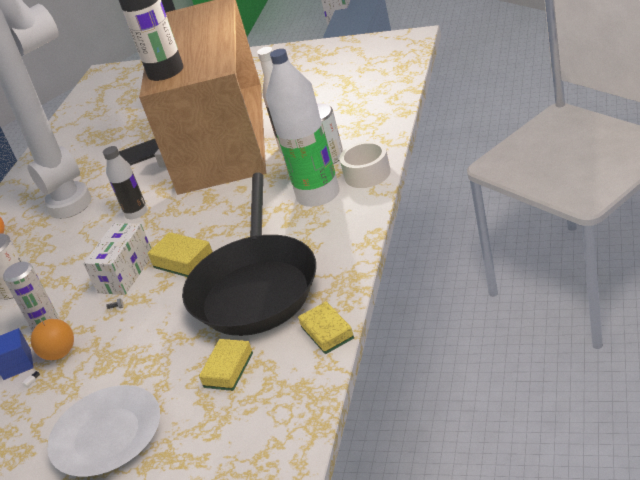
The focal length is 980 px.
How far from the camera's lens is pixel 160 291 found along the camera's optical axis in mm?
1786

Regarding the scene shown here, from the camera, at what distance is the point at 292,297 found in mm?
1678

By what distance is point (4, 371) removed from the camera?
1678 millimetres

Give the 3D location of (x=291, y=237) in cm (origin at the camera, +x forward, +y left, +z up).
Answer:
(174.6, 5.1, 0.4)

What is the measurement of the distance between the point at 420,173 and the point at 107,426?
222.0cm

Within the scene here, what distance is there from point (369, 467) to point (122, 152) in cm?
103.8

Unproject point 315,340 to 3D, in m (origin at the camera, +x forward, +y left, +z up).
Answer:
(1.567, 0.007, -0.161)

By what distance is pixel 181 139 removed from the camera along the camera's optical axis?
6.426ft

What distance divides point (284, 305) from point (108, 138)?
0.852m

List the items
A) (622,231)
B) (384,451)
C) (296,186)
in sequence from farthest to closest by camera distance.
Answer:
(622,231) > (384,451) > (296,186)

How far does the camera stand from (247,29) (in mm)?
4859

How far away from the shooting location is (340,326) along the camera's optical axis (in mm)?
1558

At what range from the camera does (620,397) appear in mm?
2547

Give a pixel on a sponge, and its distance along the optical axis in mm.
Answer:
[178,253], 1800 mm

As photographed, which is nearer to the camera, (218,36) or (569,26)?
(218,36)

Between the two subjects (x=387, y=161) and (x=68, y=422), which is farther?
(x=387, y=161)

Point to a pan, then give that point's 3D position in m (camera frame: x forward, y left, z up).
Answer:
(251,279), at (1.745, 0.122, -0.071)

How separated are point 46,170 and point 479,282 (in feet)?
4.906

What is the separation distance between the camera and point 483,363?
2.753 meters
